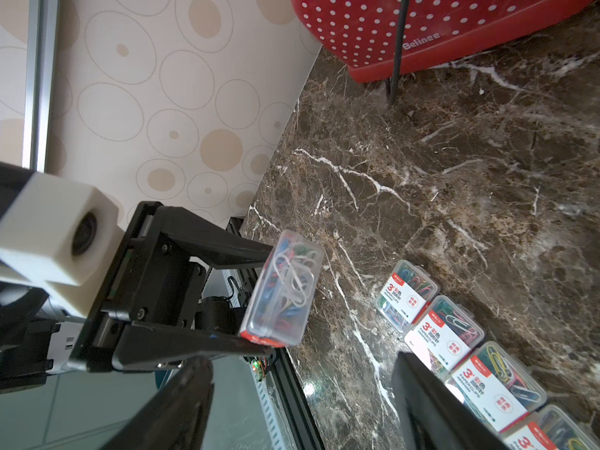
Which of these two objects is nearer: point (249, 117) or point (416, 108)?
point (416, 108)

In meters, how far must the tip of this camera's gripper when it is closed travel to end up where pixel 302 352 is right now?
0.39

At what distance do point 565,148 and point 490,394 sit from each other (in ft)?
0.71

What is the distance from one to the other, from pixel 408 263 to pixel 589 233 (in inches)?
5.99

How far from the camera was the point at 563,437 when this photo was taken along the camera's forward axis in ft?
0.62

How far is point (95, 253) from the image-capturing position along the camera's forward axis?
4.42 inches

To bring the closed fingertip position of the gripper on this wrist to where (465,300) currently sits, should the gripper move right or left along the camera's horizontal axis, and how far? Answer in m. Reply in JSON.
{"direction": "right", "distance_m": 0.176}

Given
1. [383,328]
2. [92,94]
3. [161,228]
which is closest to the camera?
[161,228]

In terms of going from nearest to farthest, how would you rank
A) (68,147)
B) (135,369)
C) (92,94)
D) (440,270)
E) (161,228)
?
(135,369) → (161,228) → (440,270) → (92,94) → (68,147)

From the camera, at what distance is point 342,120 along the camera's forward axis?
450mm

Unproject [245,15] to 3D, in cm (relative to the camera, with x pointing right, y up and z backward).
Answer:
(-10.8, 38.5, -49.5)

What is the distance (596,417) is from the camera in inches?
7.55

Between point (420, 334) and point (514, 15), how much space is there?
308mm

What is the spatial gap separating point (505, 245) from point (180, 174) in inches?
25.07

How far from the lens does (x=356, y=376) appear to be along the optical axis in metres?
0.36

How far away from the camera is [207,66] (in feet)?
1.69

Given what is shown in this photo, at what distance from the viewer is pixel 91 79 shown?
45.2 centimetres

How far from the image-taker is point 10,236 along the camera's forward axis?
0.274 feet

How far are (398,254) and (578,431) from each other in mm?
199

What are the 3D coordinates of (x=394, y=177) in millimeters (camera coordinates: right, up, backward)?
(134, 63, -354)

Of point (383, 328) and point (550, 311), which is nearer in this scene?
point (550, 311)

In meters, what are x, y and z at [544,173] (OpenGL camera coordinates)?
(0.230, 0.045, -0.232)

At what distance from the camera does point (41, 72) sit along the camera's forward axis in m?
0.40

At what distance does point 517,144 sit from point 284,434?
1.751 feet

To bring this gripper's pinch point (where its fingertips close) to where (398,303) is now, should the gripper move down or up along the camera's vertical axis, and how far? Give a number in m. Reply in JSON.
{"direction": "down", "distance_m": 0.037}

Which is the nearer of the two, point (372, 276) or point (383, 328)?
point (383, 328)

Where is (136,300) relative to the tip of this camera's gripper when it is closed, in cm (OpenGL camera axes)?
(-9.7, 0.9, -5.3)
